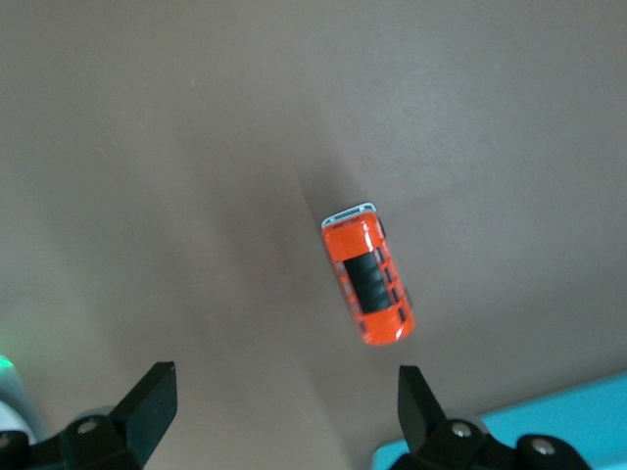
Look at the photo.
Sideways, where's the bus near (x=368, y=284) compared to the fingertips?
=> 5.5 cm right
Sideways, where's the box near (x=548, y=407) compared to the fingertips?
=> 23.2 cm right
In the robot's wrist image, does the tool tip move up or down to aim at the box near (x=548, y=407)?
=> down
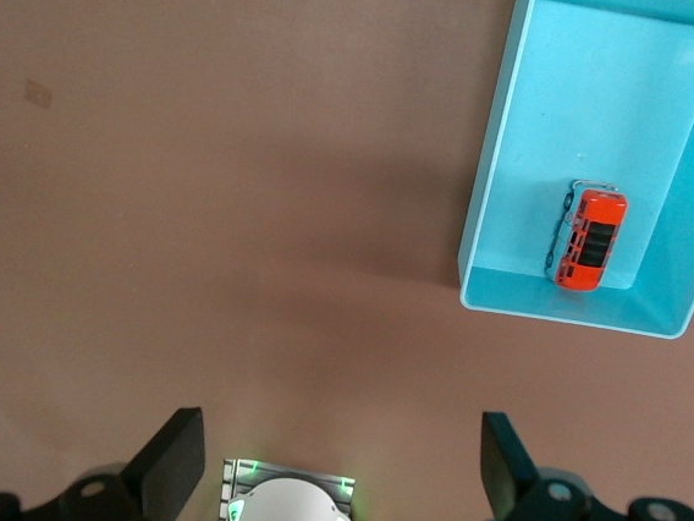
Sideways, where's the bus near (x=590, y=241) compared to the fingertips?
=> 24.4 cm right
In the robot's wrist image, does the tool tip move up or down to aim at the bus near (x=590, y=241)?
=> up
